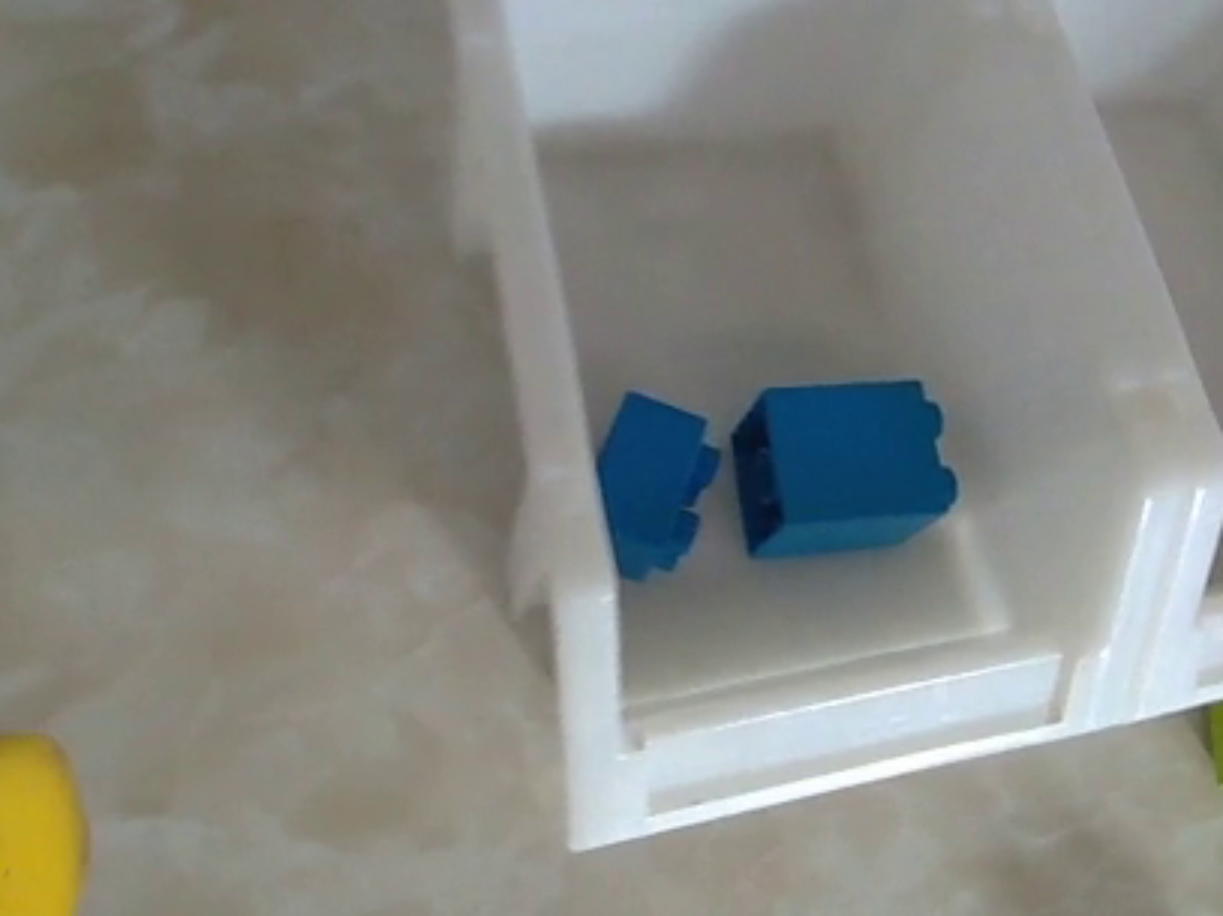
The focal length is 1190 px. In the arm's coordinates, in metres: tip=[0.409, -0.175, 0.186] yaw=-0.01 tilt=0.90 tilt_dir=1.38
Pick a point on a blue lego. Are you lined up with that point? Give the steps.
Blue lego: at (836, 461)
Going straight down, the gripper lands at: (482, 869)
Gap right in the image ≈ 0.068 m
Gap up in the image ≈ 0.083 m
Image right, in the arm's axes = (cos(yaw), sin(yaw)) = (cos(-0.01), sin(-0.01)) = (1.000, -0.010)
Image up, in the arm's axes = (-sin(yaw), cos(yaw)) = (0.010, 1.000)
Move = gap right × image right + gap up × image up = 0.068 × (1.000, -0.010) + 0.083 × (0.010, 1.000) = (0.069, 0.082) m
New position = tip + move = (0.409, -0.175) + (0.069, 0.082) = (0.478, -0.093) m
Distance to move = √(0.069² + 0.082²) = 0.107 m
Lined up (within 0.02 m)? 0.107 ≥ 0.02, so no
